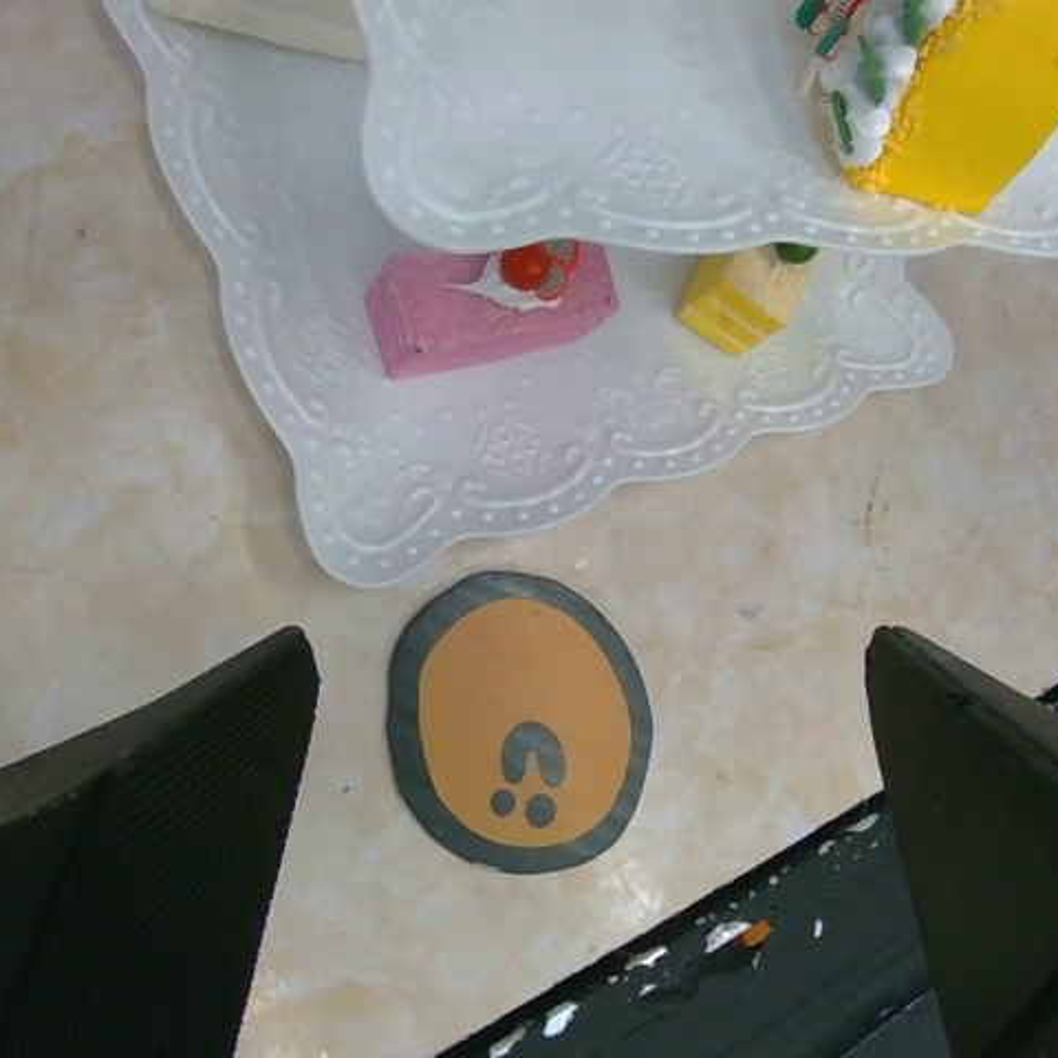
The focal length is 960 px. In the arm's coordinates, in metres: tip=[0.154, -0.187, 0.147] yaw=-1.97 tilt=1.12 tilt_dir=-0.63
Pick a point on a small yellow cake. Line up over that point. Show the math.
Small yellow cake: pixel (748, 285)
Spot straight below the gripper: (387, 683)
Error right in the picture ≈ 0.100 m
Error up in the picture ≈ 0.125 m
Picture right, in the arm's axes = (cos(yaw), sin(yaw)) = (cos(-1.97), sin(-1.97)) = (-0.389, -0.921)
Picture up, in the arm's axes = (-sin(yaw), cos(yaw)) = (0.921, -0.389)
Move = error right × picture right + error up × picture up = 0.100 × (-0.389, -0.921) + 0.125 × (0.921, -0.389) = (0.076, -0.141) m
New position = tip + move = (0.154, -0.187) + (0.076, -0.141) = (0.230, -0.328) m
Length of the move = √(0.076² + (-0.141)²) = 0.160 m
Already lined up (within 0.02 m)? 0.160 ≥ 0.02, so no
